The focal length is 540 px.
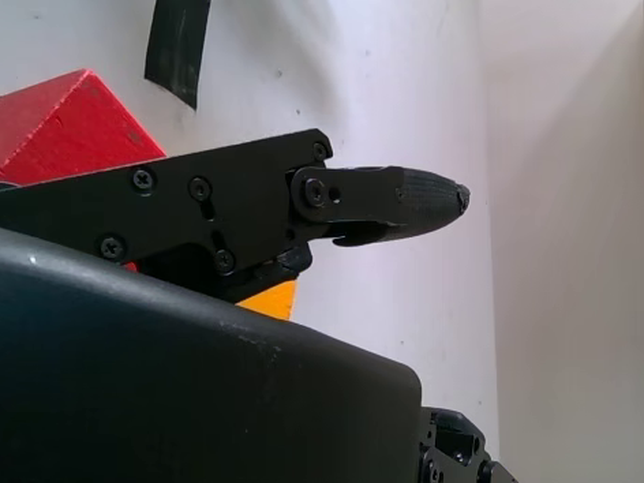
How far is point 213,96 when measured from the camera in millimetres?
257

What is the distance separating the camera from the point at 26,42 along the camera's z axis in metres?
0.18

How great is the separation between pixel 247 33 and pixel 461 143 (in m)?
0.40

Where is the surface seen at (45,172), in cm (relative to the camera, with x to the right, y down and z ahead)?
(-6.3, -1.6, 13.0)

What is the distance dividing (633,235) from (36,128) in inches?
27.87

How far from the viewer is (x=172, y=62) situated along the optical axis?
23.6 cm

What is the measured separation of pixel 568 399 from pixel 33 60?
0.66 m

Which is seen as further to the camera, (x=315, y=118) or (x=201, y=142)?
(x=315, y=118)

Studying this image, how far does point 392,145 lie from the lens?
44.3cm

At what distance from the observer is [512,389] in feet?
2.21

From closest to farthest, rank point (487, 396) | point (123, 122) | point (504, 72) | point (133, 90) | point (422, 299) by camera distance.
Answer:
point (123, 122)
point (133, 90)
point (422, 299)
point (487, 396)
point (504, 72)

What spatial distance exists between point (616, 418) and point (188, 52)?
0.62m

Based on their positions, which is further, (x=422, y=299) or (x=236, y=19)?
(x=422, y=299)

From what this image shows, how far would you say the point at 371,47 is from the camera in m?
0.42

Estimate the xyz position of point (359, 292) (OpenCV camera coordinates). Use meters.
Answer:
(0.026, 0.035, 0.366)

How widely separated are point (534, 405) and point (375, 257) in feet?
1.30

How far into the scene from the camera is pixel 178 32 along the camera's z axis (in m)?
0.24

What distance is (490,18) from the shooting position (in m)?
0.87

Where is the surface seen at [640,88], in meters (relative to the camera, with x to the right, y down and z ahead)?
(0.445, -0.215, 0.704)

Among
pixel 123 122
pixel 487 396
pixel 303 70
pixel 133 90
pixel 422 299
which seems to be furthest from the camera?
pixel 487 396

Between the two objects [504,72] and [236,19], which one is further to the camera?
[504,72]

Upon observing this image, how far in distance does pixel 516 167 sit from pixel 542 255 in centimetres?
14.3

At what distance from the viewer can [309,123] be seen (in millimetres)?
329
